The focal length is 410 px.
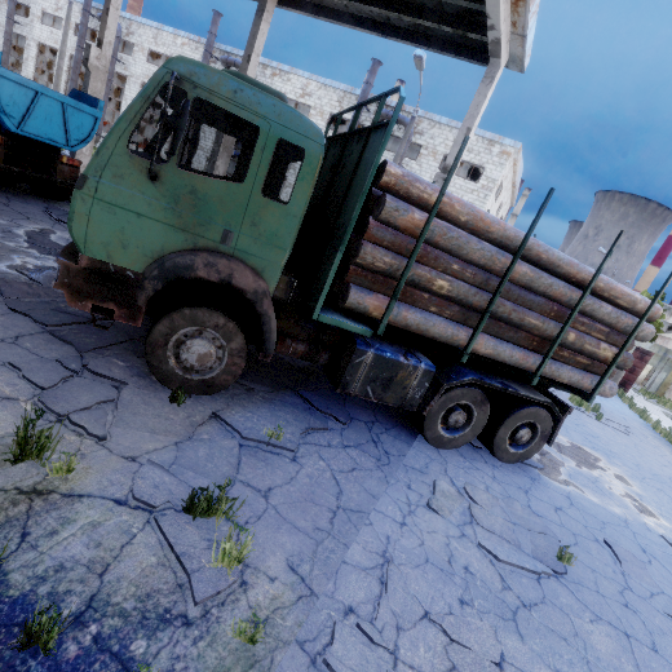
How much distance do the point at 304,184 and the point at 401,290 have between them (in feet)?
5.76

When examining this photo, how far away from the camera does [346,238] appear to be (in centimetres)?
505

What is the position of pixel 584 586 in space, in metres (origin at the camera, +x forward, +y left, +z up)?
(4.93, -3.10, -3.12)

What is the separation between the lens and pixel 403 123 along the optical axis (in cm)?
2790

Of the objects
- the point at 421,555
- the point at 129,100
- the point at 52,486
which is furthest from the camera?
the point at 129,100

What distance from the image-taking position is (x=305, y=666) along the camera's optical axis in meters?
2.75

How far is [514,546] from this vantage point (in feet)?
17.0

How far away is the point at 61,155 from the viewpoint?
1242 cm

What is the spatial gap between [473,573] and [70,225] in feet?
18.7

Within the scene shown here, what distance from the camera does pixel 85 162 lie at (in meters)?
16.1

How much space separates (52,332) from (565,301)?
24.3 ft

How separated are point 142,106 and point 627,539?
913 cm

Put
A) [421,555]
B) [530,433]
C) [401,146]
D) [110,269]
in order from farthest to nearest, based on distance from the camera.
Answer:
[401,146]
[530,433]
[110,269]
[421,555]

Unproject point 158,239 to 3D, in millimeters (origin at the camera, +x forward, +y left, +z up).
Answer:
(4701, 1979, 1057)

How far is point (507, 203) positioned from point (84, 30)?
4011 cm

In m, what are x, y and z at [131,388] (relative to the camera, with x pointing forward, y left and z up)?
(4.99, 2.48, -0.65)

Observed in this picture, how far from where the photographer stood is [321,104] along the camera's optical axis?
31.1m

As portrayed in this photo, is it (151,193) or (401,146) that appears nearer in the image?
(151,193)

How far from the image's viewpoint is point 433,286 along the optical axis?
5640 mm

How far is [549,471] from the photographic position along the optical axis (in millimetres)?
8215

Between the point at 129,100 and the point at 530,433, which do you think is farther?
the point at 129,100

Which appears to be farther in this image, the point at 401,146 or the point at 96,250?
the point at 401,146

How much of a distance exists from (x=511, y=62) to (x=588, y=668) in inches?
495
